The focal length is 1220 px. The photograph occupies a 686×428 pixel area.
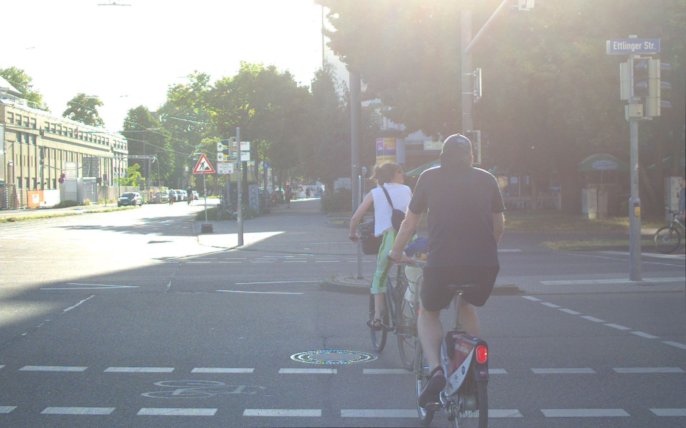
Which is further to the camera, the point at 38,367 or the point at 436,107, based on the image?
the point at 436,107

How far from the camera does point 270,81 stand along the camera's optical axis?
6691cm

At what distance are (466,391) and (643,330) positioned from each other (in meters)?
6.29

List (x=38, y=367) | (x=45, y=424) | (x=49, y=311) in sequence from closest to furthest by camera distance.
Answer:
(x=45, y=424)
(x=38, y=367)
(x=49, y=311)

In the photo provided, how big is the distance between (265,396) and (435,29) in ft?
98.2

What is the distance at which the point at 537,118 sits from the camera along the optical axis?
1554 inches

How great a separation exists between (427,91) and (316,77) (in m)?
39.2

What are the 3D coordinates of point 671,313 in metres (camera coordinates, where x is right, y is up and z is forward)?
(3.78, -1.18, 14.01)

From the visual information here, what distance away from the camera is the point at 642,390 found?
30.2 feet

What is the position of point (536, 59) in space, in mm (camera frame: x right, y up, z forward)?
(5771, 4406, 35996)

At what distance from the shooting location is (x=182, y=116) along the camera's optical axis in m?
72.4

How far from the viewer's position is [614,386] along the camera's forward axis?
30.8 ft

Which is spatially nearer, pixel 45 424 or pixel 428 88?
pixel 45 424

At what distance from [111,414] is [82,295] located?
8567 millimetres

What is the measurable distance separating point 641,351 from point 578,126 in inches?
1170

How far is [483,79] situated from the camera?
121 feet

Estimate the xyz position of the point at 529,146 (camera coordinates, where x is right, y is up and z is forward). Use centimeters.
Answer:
(619, 205, 4014)

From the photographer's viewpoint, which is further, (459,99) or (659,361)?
(459,99)

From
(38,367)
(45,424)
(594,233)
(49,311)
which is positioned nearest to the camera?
(45,424)

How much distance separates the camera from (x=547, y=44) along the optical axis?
36.1 meters

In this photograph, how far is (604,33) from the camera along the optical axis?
3446 cm

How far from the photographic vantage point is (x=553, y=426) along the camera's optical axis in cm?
793

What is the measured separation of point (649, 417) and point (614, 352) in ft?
9.93
